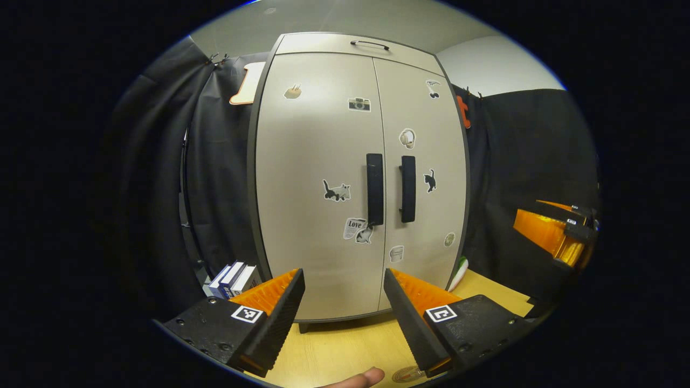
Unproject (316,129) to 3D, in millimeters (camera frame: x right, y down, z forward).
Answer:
(-53, -148, 306)

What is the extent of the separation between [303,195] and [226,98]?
0.712 metres

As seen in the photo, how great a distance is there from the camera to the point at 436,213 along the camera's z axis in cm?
37.5

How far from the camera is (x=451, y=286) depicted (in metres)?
0.513

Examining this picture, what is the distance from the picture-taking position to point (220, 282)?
33.8 centimetres

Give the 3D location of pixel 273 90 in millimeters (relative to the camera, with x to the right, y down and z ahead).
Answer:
(-150, -256, 276)

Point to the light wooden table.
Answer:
(345, 345)

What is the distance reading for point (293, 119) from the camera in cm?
29.5

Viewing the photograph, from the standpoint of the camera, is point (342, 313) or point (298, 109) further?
point (342, 313)

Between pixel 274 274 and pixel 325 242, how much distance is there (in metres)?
0.147

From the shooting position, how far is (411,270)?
0.387 metres

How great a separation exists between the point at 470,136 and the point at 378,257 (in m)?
1.076

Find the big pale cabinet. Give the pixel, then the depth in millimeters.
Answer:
(323, 161), 316 millimeters

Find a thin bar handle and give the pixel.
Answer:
[369, 44]

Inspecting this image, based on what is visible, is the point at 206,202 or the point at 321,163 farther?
the point at 206,202

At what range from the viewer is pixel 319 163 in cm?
31.5

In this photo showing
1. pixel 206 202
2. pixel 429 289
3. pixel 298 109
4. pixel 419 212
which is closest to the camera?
pixel 429 289

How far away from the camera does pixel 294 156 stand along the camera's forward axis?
0.305 m

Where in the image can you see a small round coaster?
[407,374]

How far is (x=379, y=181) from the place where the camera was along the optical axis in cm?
30.8

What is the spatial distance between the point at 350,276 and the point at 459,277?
544 millimetres

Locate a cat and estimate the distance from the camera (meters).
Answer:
[337, 192], 0.328 meters
